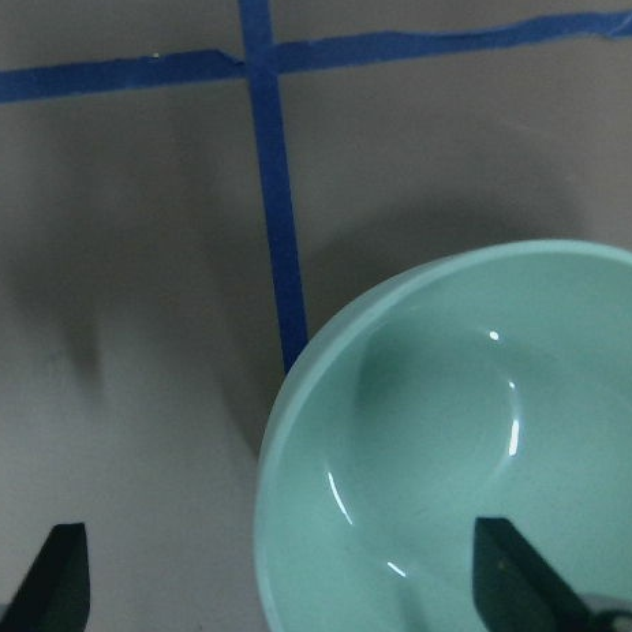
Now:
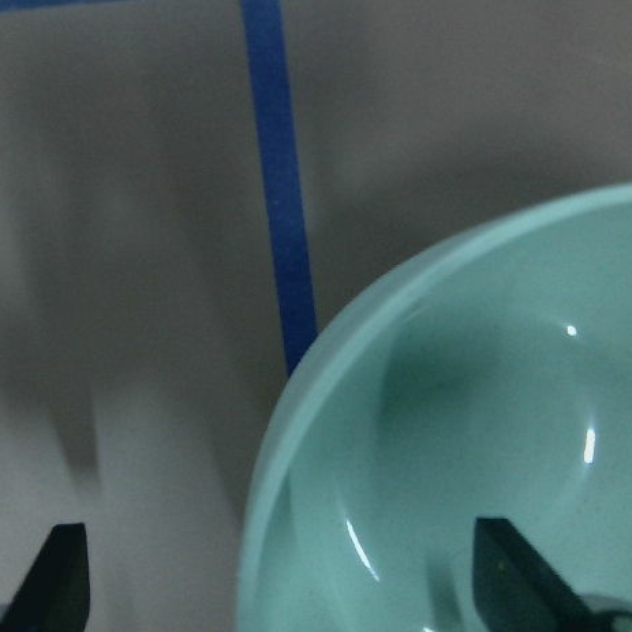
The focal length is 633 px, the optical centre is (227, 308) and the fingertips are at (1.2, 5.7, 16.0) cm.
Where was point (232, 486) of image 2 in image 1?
[236, 454]
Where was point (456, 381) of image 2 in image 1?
[415, 377]
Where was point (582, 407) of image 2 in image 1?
[512, 397]
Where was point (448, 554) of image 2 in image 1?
[408, 513]
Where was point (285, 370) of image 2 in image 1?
[283, 367]
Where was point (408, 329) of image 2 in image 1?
[379, 335]
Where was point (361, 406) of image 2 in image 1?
[340, 395]
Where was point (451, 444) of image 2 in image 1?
[411, 425]
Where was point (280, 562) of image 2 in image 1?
[275, 508]
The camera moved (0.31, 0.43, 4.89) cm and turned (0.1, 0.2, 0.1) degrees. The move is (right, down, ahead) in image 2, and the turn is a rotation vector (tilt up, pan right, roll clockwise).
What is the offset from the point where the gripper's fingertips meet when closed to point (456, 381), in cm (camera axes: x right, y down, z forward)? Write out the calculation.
Same point in image 1: (415, 377)
Lens distortion: small
Without the rotation = (415, 377) rotated by (-0.1, -0.2, -0.1) degrees = (413, 378)
Parallax in x = 413 - 456 = -43 px
Pixels from centre = 413 - 227 = 186 px
Depth = (focal length * move right - pixels from centre * move ahead) / parallax = (633 * 0.31 - 186 * 4.89) / (-43) = (196.23 - 909.54) / (-43) = -713.31 / (-43) = 16.6 cm
Right of the camera = (x - centre x) * depth / focal length = (456 - 227) * 16.6 / 633 = 6.0 cm
Down from the camera = (y - centre y) * depth / focal length = (381 - 308) * 16.6 / 633 = 1.9 cm
Offset = (right, down, depth) - fingertips = (6.0, 1.9, 16.6) - (1.2, 5.7, 16.0) = (4.8, -3.8, 0.6) cm
Between the fingers? no
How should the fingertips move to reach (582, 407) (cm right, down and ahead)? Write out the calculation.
Same point in image 1: (512, 397)
Lens distortion: small
Without the rotation = (512, 397) rotated by (-0.1, -0.2, -0.1) degrees = (510, 397)
Parallax in x = 510 - 582 = -72 px
Pixels from centre = 510 - 227 = 283 px
Depth = (focal length * move right - pixels from centre * move ahead) / parallax = (633 * 0.31 - 283 * 4.89) / (-72) = (196.23 - 1383.87) / (-72) = -1187.64 / (-72) = 16.5 cm
Right of the camera = (x - centre x) * depth / focal length = (582 - 227) * 16.5 / 633 = 9.3 cm
Down from the camera = (y - centre y) * depth / focal length = (407 - 308) * 16.5 / 633 = 2.6 cm
Offset = (right, down, depth) - fingertips = (9.3, 2.6, 16.5) - (1.2, 5.7, 16.0) = (8.1, -3.1, 0.5) cm
Between the fingers? no
